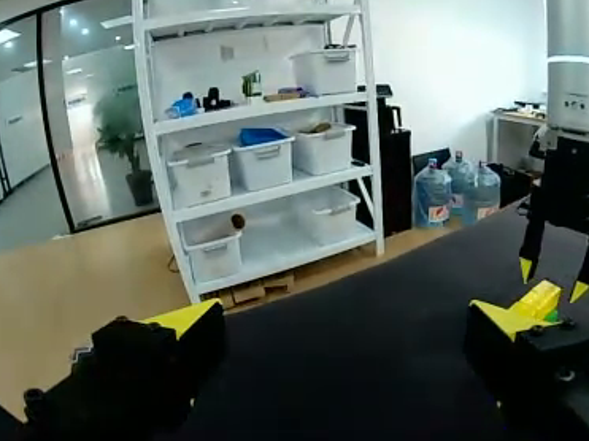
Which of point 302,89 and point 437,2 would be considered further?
point 437,2

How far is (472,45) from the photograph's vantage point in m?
2.24

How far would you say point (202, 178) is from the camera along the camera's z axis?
1.50m

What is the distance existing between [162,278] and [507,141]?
10.398ft

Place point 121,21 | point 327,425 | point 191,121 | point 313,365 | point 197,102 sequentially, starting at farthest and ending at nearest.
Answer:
point 121,21
point 197,102
point 191,121
point 313,365
point 327,425

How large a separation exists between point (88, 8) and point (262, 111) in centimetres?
238.5

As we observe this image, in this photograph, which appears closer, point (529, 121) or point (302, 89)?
point (302, 89)

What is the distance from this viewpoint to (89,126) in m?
2.69

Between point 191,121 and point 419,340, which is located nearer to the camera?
point 419,340

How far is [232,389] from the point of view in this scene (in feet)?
1.26

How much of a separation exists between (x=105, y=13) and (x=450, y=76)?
3.15m

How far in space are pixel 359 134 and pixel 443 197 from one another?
747 millimetres

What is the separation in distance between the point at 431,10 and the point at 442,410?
2650 mm

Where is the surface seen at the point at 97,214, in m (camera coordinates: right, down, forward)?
(-2.039, 0.000, 3.023)

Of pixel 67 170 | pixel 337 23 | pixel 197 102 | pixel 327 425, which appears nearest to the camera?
pixel 327 425

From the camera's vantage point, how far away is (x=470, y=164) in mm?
2118

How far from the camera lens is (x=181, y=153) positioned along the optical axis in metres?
1.56

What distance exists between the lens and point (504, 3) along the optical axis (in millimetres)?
2177

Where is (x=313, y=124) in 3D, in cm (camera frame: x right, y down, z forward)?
(11.4, -60.6, 205.4)

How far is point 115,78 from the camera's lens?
102.25 inches

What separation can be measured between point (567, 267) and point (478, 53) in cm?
260.3

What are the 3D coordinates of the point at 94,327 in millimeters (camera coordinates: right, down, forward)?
(-1172, 641, 1620)

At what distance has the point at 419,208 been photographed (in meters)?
2.24
